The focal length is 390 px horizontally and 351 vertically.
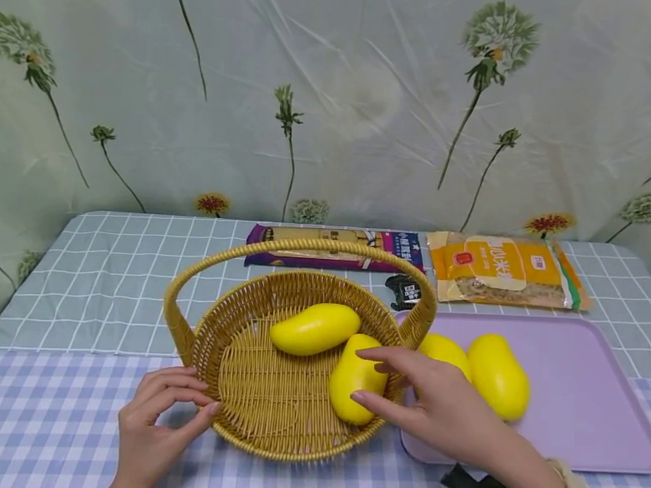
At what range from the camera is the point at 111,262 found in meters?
0.625

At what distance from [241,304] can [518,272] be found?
0.421 meters

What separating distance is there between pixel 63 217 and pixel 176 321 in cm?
50.1

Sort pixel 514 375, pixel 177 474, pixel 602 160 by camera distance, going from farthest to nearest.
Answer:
pixel 602 160
pixel 514 375
pixel 177 474

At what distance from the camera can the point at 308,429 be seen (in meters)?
0.453

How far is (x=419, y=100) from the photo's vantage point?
55.2cm

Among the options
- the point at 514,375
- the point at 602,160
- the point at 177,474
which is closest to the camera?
the point at 177,474

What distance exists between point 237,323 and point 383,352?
254 millimetres

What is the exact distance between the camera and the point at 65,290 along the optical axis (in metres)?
0.582

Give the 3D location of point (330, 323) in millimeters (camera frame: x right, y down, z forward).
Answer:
(7, 117, 516)

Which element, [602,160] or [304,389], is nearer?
[304,389]

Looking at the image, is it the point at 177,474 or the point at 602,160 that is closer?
the point at 177,474

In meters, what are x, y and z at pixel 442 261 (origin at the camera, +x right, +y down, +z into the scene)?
(0.190, 0.031, 0.641)

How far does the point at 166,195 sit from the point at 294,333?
1.376ft

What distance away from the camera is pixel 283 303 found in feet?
1.852

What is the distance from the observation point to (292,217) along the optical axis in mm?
721

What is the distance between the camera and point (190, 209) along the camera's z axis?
0.751 meters

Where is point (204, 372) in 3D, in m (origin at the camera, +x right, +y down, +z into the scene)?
(-0.148, 0.176, 0.470)

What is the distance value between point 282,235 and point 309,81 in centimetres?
26.3

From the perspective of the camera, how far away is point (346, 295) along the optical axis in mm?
542

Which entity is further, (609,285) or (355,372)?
(609,285)

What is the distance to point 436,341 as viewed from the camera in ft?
1.683

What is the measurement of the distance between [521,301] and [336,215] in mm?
346
